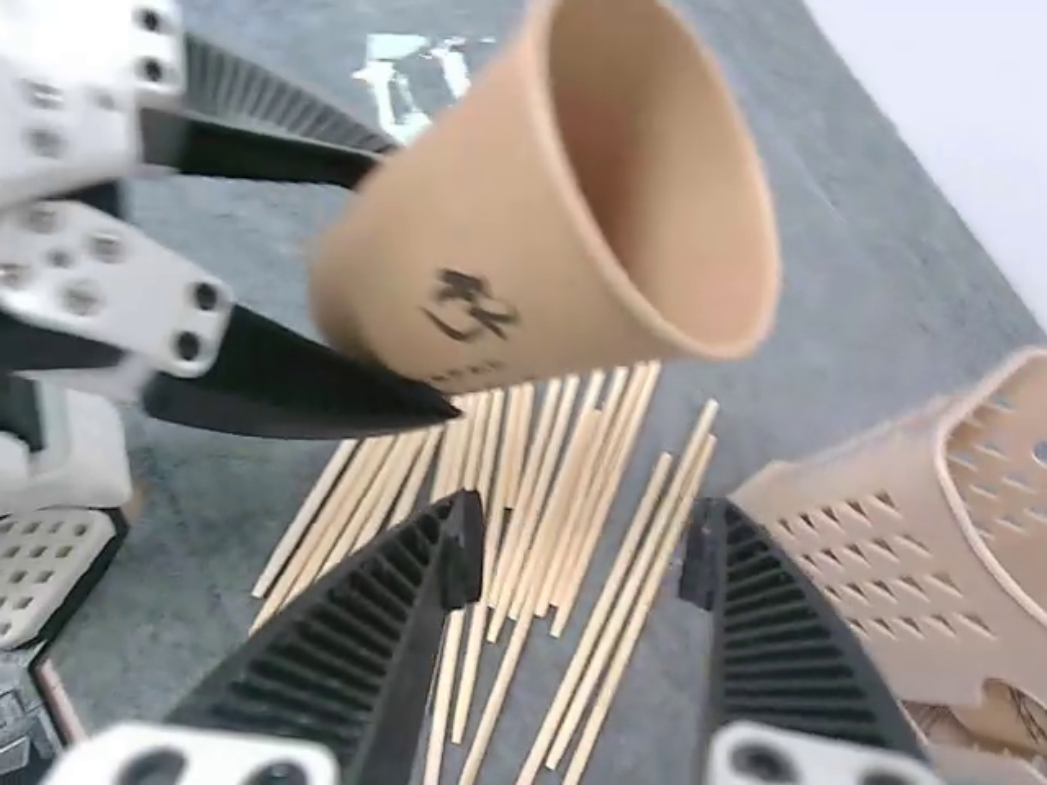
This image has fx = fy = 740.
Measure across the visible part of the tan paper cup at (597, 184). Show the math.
True size ≈ 8.4 cm
Edges: (344, 216), (760, 165)
Apparent size = sqrt((760 - 344)^2 + (216 - 165)^2) = 419 px
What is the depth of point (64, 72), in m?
0.122
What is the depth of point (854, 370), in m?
0.424
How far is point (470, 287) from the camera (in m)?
0.124
